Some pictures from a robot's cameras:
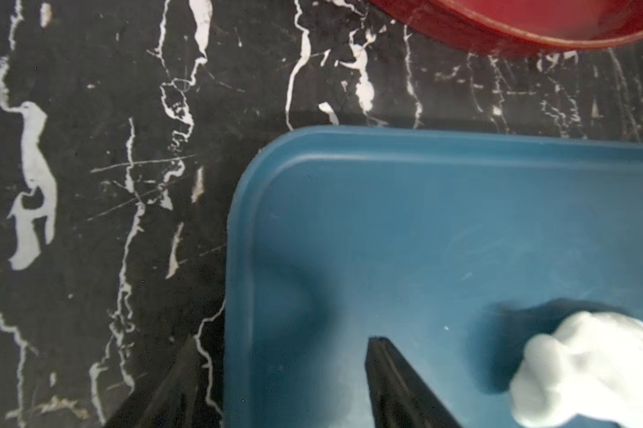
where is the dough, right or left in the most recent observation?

right

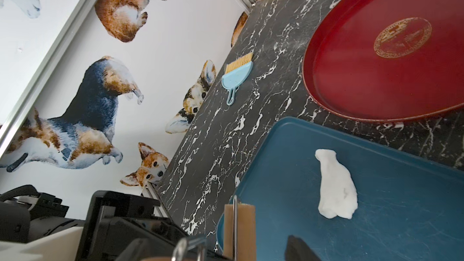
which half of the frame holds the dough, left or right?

right

